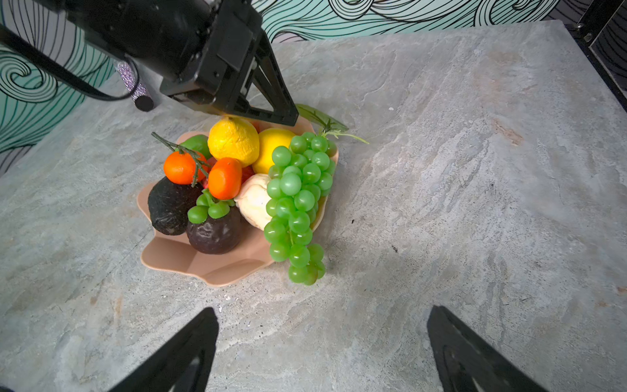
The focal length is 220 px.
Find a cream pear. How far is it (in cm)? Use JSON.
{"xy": [254, 200], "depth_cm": 24.1}
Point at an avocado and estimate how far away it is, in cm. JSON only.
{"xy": [168, 205], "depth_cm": 24.0}
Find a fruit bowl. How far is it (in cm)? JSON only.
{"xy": [217, 271], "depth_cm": 22.8}
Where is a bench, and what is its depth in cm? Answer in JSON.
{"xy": [441, 170], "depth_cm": 30.5}
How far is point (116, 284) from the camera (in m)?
0.29
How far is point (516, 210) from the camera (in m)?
0.26
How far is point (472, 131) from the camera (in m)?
0.33
